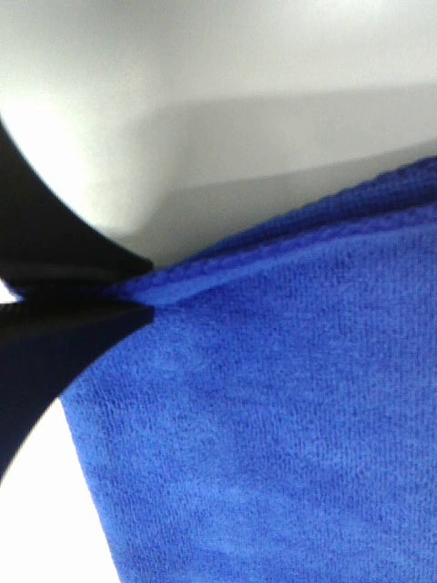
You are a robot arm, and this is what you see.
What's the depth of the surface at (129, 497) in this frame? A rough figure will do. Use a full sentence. Seen from the camera, the surface at (129, 497) lies at a depth of 17 cm.
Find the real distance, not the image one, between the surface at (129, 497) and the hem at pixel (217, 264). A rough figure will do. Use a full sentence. The vector from the surface at (129, 497) to the hem at pixel (217, 264) has a length of 9 cm.
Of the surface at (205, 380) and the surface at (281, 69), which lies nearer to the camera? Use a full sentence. Of the surface at (205, 380) and the surface at (281, 69), nearest the camera position is the surface at (281, 69).
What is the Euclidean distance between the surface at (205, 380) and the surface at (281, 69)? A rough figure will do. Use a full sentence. The estimated distance from the surface at (281, 69) to the surface at (205, 380) is 8 cm.
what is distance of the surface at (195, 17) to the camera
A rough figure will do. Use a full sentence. The camera's distance to the surface at (195, 17) comes out to 11 cm.
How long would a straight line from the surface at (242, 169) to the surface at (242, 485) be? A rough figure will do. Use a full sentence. As the crow flies, the surface at (242, 169) to the surface at (242, 485) is 9 cm.
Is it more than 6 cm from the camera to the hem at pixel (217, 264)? Yep
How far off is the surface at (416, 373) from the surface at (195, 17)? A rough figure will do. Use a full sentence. The distance separating the surface at (195, 17) and the surface at (416, 373) is roughly 9 cm.
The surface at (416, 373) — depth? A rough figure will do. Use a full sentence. The range from the camera to the surface at (416, 373) is 14 cm.
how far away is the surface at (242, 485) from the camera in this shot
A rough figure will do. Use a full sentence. The z-distance from the camera to the surface at (242, 485) is 16 cm.
